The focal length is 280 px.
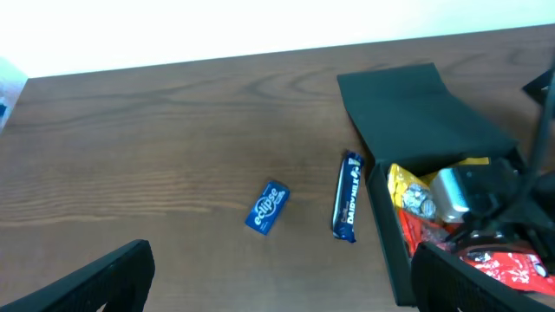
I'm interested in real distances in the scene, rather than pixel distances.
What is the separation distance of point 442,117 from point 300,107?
0.249 metres

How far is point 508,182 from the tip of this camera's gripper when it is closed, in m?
0.255

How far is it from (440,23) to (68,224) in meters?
0.824

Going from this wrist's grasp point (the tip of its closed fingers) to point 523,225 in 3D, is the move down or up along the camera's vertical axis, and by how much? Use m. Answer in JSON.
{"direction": "down", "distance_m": 0.026}

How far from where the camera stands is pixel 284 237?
434mm

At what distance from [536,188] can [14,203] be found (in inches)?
29.29

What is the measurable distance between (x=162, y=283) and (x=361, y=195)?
0.334 meters

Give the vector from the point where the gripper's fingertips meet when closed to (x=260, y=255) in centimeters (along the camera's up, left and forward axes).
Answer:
(-11.5, 2.8, 32.9)

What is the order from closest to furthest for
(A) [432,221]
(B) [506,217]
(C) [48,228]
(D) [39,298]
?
(D) [39,298] < (B) [506,217] < (A) [432,221] < (C) [48,228]

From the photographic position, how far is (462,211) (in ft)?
0.737

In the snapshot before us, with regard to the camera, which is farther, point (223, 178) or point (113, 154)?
point (113, 154)

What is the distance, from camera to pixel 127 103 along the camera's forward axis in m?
0.588

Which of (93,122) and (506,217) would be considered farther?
(93,122)

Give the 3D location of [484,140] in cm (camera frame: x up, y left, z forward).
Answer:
(2.3, -30.0, 40.8)

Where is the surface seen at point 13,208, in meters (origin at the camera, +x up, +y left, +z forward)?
(-0.092, 0.471, 0.493)

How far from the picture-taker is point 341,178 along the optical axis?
0.457 m

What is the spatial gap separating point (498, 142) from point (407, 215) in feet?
0.593

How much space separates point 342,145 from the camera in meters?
0.502

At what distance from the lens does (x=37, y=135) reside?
56.7cm

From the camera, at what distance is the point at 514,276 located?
0.305 meters

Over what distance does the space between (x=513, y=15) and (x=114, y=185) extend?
34.47 inches

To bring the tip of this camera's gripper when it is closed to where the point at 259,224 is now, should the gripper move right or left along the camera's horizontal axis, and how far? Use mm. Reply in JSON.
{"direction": "left", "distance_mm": 29}

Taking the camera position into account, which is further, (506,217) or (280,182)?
(280,182)

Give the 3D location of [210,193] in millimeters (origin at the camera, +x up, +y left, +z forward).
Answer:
(-63, 117, 477)

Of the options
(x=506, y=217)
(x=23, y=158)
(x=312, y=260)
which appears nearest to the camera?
(x=506, y=217)

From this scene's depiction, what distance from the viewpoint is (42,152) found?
0.546m

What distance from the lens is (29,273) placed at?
438 millimetres
